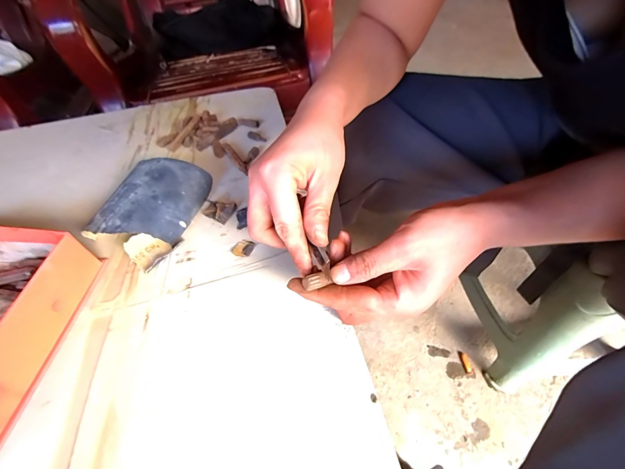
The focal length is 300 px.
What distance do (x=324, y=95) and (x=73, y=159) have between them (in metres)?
0.39

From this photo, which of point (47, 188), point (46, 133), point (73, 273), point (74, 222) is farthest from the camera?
point (46, 133)

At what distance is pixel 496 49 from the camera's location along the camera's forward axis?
60.60 inches

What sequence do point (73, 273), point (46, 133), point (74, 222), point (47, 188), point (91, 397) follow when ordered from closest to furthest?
point (91, 397)
point (73, 273)
point (74, 222)
point (47, 188)
point (46, 133)

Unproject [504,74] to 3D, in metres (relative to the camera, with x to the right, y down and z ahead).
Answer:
(0.968, -0.808, 1.520)

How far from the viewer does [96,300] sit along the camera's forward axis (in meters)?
0.28

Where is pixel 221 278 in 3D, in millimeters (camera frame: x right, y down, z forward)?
(-87, 43, 290)

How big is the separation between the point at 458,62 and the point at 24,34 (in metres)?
1.90

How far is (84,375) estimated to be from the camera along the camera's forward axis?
0.787 feet

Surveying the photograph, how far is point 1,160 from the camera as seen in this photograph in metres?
0.44

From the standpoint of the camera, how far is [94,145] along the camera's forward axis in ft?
1.50

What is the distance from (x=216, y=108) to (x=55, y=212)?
268 mm

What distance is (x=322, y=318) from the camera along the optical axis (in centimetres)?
26.2

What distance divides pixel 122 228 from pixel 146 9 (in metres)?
1.25

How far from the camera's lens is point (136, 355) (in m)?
0.25

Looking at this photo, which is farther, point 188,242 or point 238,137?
point 238,137

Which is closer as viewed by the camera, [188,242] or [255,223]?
[255,223]

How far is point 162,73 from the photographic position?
3.384ft

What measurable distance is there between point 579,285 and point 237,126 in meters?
0.55

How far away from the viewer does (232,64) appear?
1.01 m

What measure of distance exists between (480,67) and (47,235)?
6.330 ft

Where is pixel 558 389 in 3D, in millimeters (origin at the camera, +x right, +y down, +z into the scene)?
(485, 306, 595)

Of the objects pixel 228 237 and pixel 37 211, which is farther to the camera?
pixel 37 211
